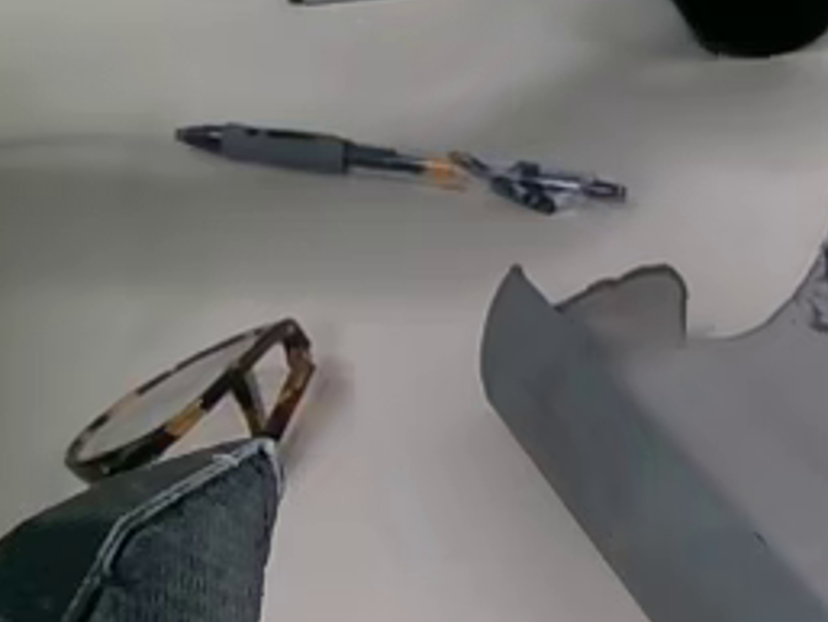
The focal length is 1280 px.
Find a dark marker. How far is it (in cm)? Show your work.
Location: (391, 156)
Edges: (182, 129), (624, 202)
Size in the image = √((624 - 182)² + (202 - 129)²) = 448 px
Actual size ≈ 13.6 cm
Distance from the camera = focal length × actual size / size in the image = 1280 × 13.6 / 448 = 38.9 cm
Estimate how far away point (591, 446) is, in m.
0.255
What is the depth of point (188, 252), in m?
0.342
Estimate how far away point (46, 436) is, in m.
0.280
